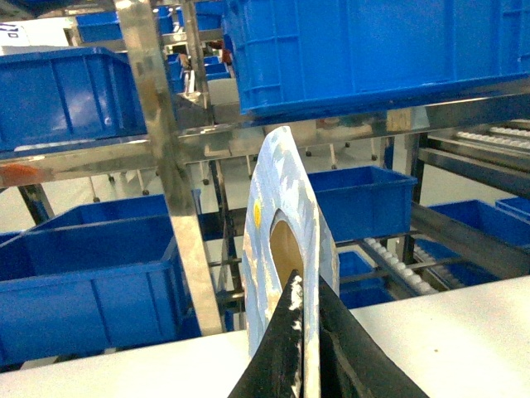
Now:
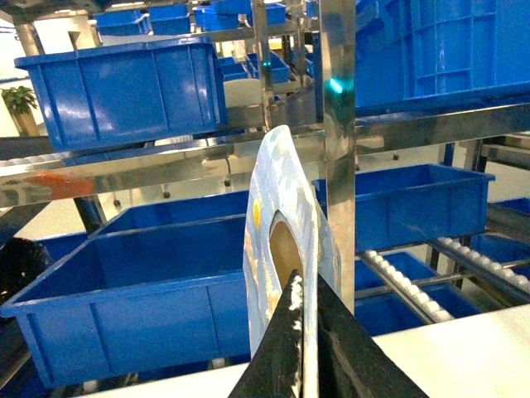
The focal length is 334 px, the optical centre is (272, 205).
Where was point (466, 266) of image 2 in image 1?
[381, 265]
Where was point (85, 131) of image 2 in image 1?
out of view
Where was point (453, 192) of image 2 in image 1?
[376, 194]
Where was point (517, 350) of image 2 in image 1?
hidden
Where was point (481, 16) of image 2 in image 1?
[284, 37]
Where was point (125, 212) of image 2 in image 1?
[71, 210]
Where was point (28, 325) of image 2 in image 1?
out of view
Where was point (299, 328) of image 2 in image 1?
on the gripper
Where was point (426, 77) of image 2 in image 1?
[248, 91]
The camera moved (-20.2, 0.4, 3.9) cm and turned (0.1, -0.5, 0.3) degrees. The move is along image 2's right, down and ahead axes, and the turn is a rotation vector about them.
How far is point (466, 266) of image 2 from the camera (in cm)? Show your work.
Same point in image 1: (381, 265)
Lens distortion: small
Without the rotation = (381, 265) rotated by (-0.1, 0.5, -0.3) degrees = (385, 265)
Shift in x = 385 - 466 = -81 px
Pixels from centre = 385 - 272 = 113 px
Depth = (focal length * move right - pixels from centre * move ahead) / shift = (334 * (-20.2) - 113 * 3.9) / (-81) = (-6746.8 - 440.7) / (-81) = -7187.5 / (-81) = 88.7 cm
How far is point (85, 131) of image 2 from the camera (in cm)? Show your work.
Same point in image 1: out of view, so can't triangulate
Depth by eye: about 61.8 cm
